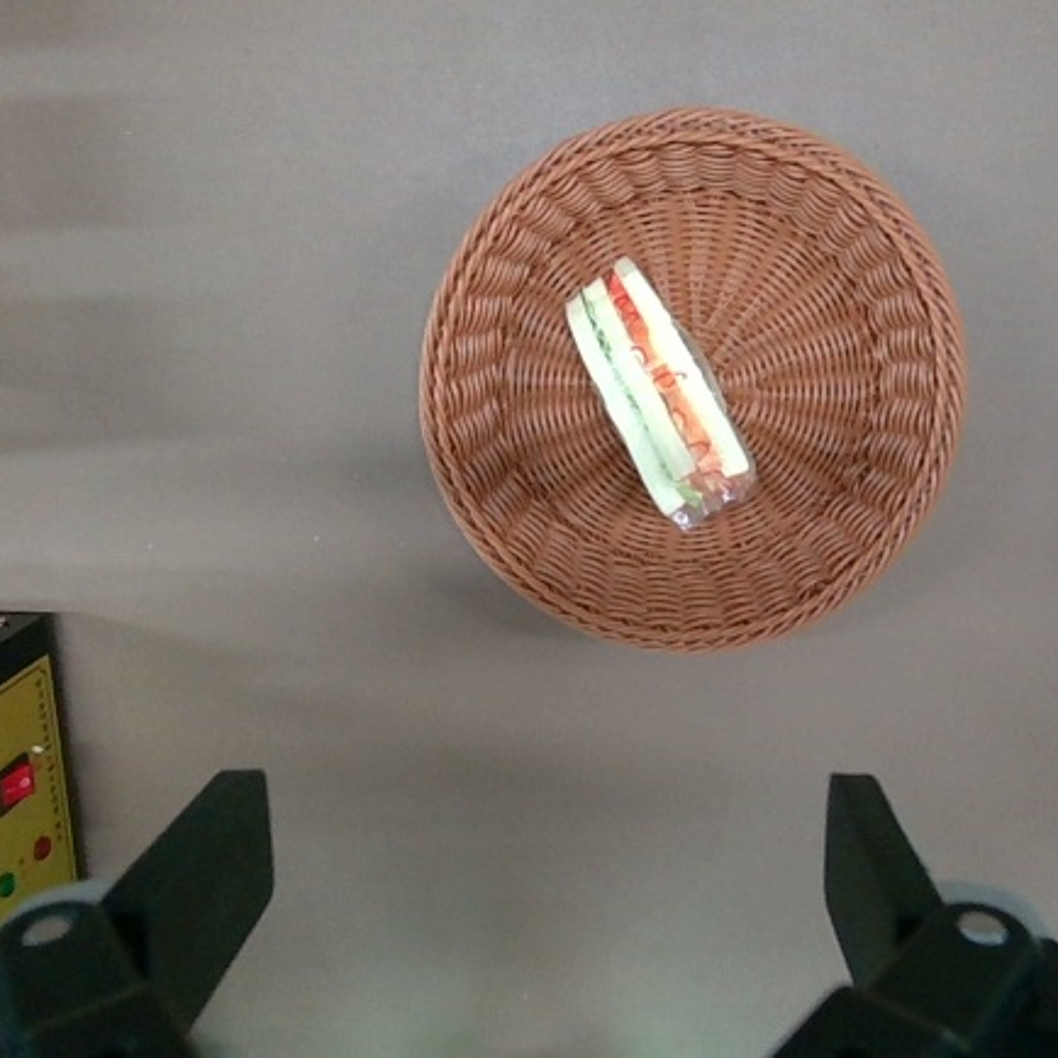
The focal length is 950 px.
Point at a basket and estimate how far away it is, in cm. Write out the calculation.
Location: (873, 364)
Edge pixels: (420, 380), (966, 380)
Size in pixels = 966 − 420 = 546 px
True size ≈ 29.2 cm
Depth = focal length × true size ÷ size in pixels = 950 × 29.2 ÷ 546 = 50.8 cm
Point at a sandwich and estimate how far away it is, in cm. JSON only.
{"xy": [661, 393], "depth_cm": 47.1}
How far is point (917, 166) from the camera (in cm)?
53.7
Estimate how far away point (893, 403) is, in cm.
54.0
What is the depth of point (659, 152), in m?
0.489
